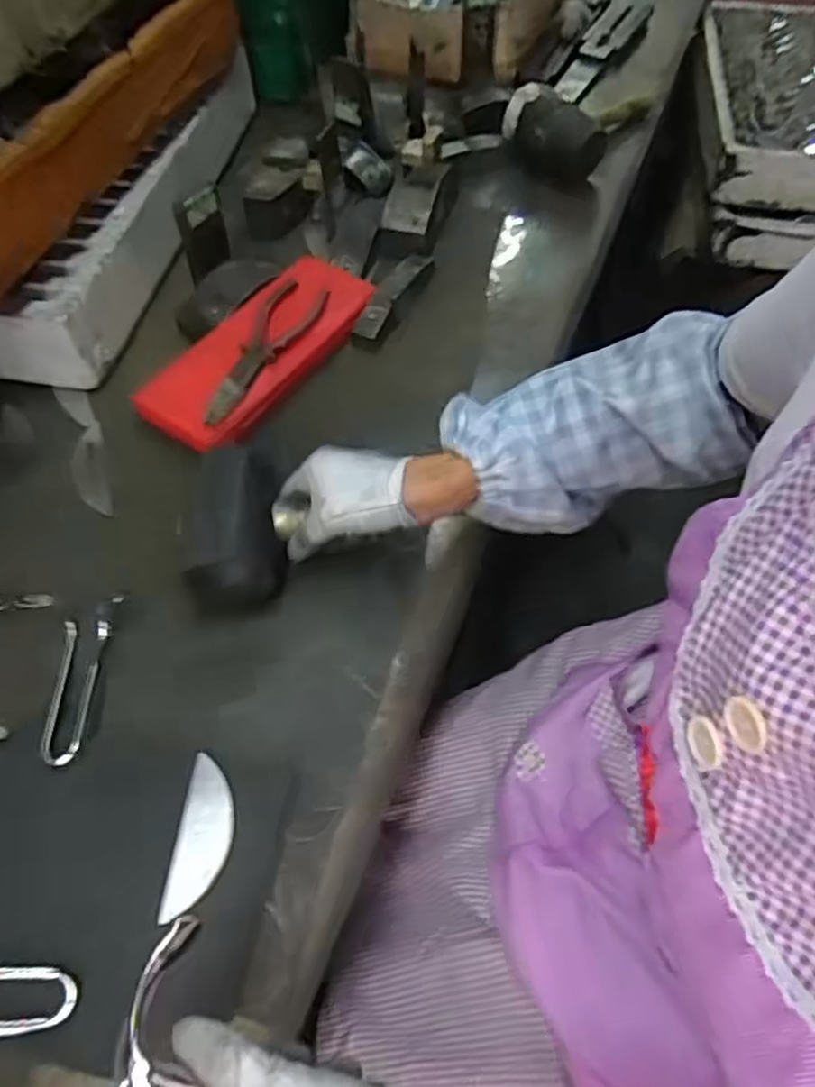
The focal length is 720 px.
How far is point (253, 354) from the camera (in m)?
0.672
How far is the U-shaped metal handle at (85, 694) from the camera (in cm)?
51.2
